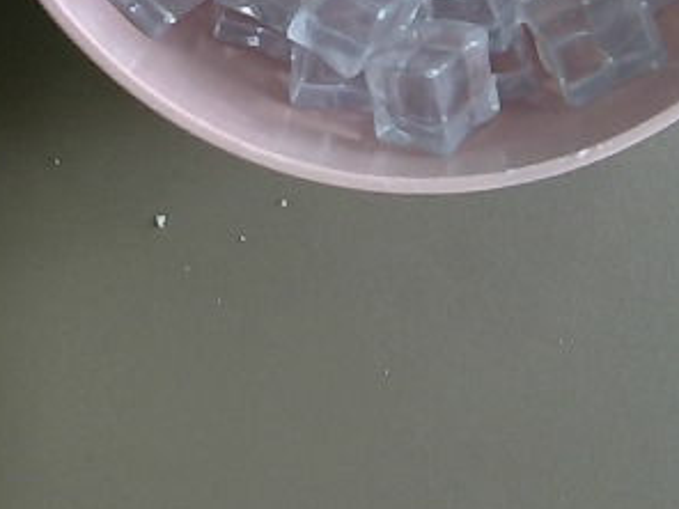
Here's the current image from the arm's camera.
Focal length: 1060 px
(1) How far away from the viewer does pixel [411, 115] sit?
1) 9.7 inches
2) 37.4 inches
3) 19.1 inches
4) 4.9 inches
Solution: 1) 9.7 inches
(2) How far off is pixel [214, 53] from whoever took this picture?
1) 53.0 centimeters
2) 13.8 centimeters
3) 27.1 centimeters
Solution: 3) 27.1 centimeters
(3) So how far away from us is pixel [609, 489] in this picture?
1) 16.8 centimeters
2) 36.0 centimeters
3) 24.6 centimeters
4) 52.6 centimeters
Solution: 2) 36.0 centimeters
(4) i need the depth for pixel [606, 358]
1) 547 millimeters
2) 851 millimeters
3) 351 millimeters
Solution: 3) 351 millimeters
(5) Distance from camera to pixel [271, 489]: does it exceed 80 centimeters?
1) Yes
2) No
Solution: 2) No
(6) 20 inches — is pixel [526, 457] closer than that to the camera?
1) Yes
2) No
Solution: 1) Yes
